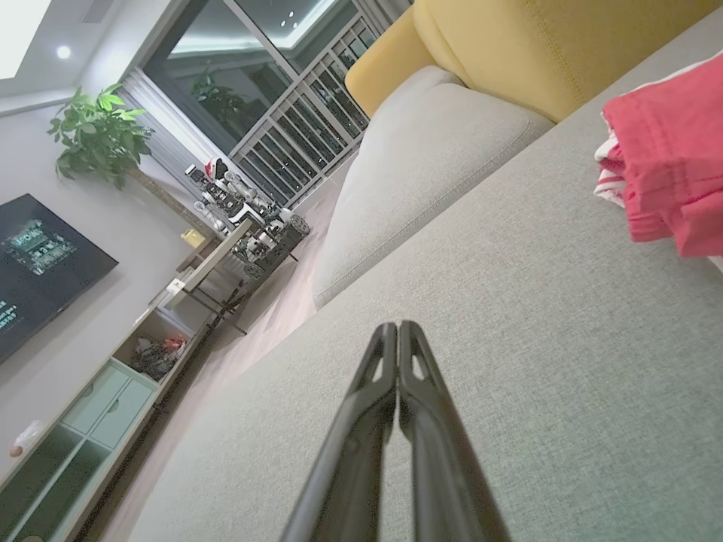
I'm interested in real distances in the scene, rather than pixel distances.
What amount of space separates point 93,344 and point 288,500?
2.864m

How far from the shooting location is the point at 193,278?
2.339m

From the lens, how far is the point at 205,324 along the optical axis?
290.8 centimetres

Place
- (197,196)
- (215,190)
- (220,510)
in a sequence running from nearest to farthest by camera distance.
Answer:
(220,510) → (215,190) → (197,196)

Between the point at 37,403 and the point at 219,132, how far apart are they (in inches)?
123.31

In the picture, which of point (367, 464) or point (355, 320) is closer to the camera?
point (367, 464)

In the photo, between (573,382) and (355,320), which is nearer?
(573,382)

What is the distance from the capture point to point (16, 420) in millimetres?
2029

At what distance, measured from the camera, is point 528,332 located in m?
0.219

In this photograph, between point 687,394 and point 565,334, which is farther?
point 565,334

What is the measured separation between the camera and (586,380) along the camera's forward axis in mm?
175

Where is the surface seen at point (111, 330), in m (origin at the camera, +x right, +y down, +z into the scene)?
(-1.740, 0.417, 2.684)

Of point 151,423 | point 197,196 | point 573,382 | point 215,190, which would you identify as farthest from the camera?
point 197,196

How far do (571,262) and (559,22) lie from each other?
0.440m

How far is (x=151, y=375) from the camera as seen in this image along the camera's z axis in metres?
2.496

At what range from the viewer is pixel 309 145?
4.203 m

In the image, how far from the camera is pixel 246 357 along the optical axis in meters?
2.063

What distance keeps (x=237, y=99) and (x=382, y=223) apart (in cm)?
401.0

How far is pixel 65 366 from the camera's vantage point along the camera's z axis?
2.353 meters

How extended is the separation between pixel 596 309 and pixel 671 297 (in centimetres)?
3.5

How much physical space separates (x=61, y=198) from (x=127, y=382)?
1710 mm

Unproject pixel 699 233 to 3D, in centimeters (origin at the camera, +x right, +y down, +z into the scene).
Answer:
(13.2, -1.5, 13.4)

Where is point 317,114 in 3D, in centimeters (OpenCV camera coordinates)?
(-44.5, -161.7, 402.8)
